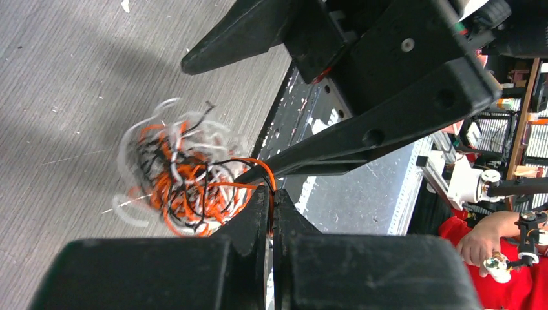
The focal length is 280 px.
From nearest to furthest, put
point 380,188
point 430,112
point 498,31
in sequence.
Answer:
point 430,112, point 498,31, point 380,188

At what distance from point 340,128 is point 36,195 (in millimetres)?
236

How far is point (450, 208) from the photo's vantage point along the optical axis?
1039 mm

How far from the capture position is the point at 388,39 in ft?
0.427

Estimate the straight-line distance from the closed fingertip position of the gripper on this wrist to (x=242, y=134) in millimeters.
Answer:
202

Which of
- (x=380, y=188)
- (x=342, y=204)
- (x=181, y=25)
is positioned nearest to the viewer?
(x=181, y=25)

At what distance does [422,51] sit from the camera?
12.0 cm

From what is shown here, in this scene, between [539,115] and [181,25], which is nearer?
[181,25]

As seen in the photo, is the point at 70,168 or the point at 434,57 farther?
the point at 70,168

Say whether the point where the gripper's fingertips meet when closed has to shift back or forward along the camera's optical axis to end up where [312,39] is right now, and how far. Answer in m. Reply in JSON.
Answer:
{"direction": "forward", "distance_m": 0.023}

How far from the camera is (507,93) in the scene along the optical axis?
114.10 inches

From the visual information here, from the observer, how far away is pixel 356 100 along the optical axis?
16.7 cm

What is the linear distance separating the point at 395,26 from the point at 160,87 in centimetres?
21.8

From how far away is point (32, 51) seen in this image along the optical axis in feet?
0.665

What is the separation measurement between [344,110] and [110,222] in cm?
22.7

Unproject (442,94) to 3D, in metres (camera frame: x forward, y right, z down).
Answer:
(0.107, 0.065, -0.024)

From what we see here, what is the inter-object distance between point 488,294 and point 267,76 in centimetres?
95.7

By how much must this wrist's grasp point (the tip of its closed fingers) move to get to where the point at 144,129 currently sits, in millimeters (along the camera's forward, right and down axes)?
(114, -120, -44)

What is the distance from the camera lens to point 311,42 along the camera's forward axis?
175 millimetres

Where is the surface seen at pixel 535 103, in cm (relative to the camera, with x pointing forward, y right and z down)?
(243.9, 230.9, -46.9)

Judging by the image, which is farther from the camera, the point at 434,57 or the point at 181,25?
the point at 181,25

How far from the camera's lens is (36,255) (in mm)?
220

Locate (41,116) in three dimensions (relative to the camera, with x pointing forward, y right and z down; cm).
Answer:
(21.1, -17.7, -3.1)

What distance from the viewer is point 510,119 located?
311.7 cm

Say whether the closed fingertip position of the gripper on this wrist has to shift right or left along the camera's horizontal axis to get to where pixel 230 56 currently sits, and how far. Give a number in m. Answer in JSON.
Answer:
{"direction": "left", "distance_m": 0.026}

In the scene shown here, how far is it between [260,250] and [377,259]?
43 millimetres

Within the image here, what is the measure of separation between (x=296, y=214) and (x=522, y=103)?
320.7 cm
